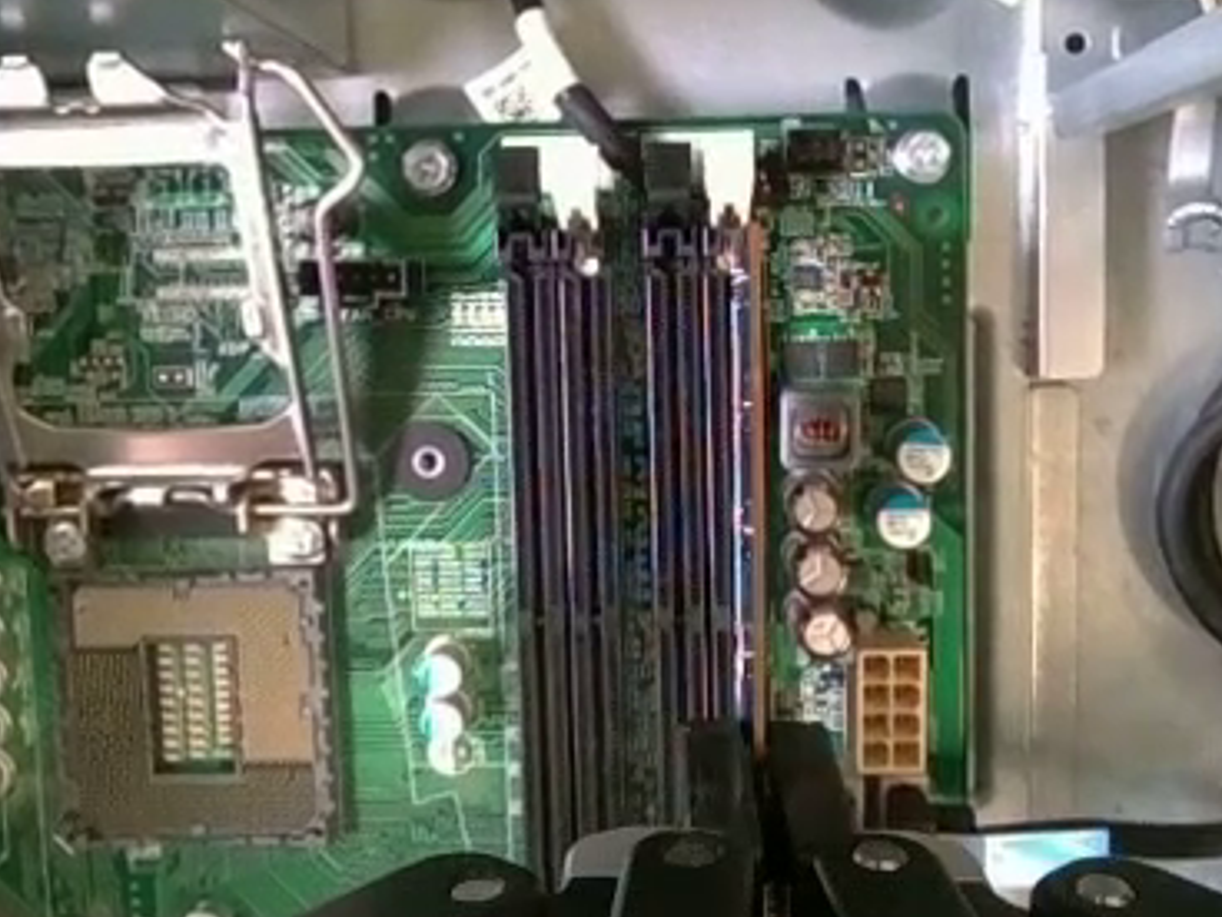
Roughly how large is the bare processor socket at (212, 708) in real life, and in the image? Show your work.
Real size ≈ 4.0 cm
Edges: (63, 712), (325, 705)
Apparent size = √((325 − 63)² + (712 − 705)²) = 262 px
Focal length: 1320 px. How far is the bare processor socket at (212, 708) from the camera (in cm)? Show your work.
Depth = focal length × real size / apparent size = 1320 × 4.0 / 262 = 20.2 cm
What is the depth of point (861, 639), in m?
0.190
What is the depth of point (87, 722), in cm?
20.0
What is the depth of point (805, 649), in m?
0.191
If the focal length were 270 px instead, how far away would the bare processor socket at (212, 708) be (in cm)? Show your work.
Depth = focal length × real size / apparent size = 270 × 4.0 / 262 = 4.1 cm
